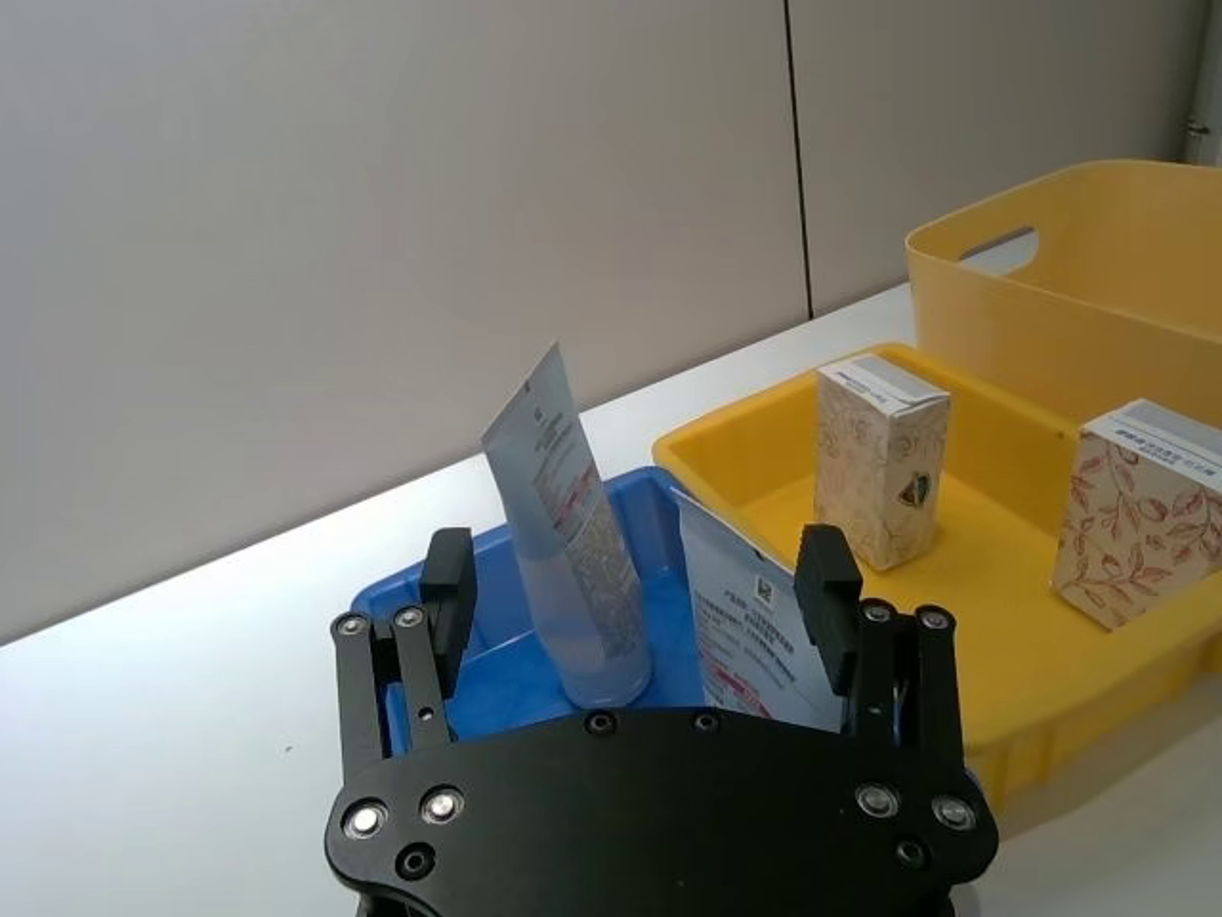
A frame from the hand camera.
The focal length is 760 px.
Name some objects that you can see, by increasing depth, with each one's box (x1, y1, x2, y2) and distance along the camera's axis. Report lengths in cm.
- floral cardboard box: [1052, 401, 1222, 629]; 29.3 cm
- yellow plastic tray: [653, 344, 1222, 806]; 32.2 cm
- floral cardboard box: [815, 355, 949, 569]; 34.3 cm
- blue plastic tray: [351, 468, 705, 753]; 37.8 cm
- yellow plastic basket: [907, 160, 1222, 426]; 52.0 cm

